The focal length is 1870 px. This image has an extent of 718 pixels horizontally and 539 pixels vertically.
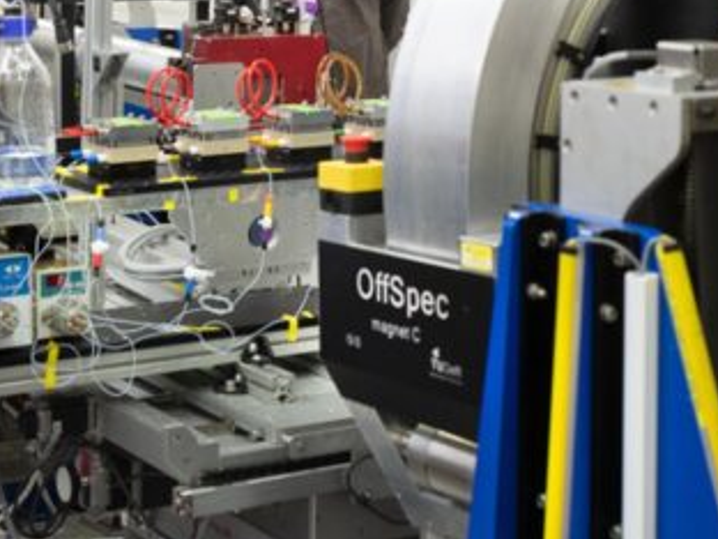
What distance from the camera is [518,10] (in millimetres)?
1810

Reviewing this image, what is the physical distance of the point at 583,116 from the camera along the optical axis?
157 centimetres

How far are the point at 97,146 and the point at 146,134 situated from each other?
0.08 meters

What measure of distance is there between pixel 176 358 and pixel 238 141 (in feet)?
1.20

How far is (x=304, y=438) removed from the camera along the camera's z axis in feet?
8.96

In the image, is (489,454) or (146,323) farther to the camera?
(146,323)

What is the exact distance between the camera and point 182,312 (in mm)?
3019

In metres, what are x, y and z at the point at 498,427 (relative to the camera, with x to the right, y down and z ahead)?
(0.12, 0.13, 1.57)

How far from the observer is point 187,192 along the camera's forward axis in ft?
9.85

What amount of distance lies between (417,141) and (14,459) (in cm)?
345

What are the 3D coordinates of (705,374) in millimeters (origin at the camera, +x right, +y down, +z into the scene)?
(272, 82, 1467)

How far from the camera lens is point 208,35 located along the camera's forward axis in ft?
11.7

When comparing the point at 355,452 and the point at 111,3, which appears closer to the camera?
the point at 355,452

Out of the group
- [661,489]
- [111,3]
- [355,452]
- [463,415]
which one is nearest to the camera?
[661,489]

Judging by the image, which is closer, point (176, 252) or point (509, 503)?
point (509, 503)

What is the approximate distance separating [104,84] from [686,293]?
211 cm

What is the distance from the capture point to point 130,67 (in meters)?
3.70

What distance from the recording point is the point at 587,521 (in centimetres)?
153

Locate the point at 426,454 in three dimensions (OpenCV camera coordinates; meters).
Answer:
(0.07, 0.19, 1.89)

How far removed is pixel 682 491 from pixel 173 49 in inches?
102

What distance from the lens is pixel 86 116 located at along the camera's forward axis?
335cm

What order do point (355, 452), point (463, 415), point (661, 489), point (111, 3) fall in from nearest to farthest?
1. point (661, 489)
2. point (463, 415)
3. point (355, 452)
4. point (111, 3)

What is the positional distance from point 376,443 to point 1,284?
41.2 inches
